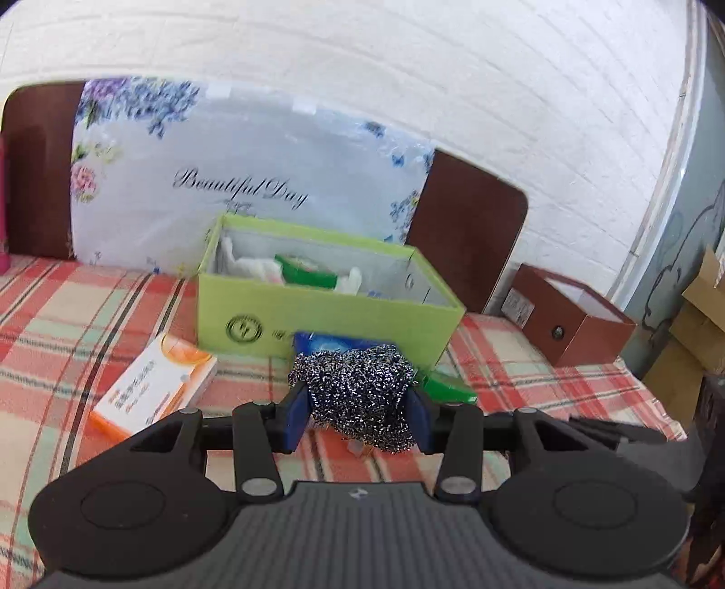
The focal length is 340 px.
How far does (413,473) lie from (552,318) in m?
0.390

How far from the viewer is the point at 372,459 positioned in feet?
0.875

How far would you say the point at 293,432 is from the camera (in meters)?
0.103

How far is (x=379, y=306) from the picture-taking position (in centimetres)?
32.5

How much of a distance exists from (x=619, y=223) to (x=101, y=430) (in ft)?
3.262

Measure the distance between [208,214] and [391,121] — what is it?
0.270 metres

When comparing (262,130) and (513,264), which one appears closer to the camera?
(262,130)

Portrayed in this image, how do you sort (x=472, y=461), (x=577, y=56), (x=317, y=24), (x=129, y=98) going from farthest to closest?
(x=577, y=56) → (x=317, y=24) → (x=129, y=98) → (x=472, y=461)

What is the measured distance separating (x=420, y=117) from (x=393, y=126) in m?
0.042

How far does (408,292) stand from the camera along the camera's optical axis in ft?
1.559

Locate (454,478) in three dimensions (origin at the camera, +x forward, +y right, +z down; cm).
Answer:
(6.2, 2.0, 3.6)

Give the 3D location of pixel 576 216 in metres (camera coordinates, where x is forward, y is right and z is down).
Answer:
(0.575, 0.455, -0.188)

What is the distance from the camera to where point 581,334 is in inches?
18.23

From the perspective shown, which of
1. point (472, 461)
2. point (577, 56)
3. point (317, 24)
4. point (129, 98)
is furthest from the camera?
point (577, 56)

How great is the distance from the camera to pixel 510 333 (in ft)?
1.785

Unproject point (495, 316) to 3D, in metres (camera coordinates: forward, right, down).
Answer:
(0.639, 0.279, 0.020)

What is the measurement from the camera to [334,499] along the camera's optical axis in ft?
0.185

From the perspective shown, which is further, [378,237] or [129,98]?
[378,237]

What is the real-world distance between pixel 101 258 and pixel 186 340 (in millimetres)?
217

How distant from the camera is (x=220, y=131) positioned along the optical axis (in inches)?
13.17

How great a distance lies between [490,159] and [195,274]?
47.3cm

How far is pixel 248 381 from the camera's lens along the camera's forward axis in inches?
11.71

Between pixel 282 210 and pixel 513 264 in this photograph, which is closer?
pixel 282 210
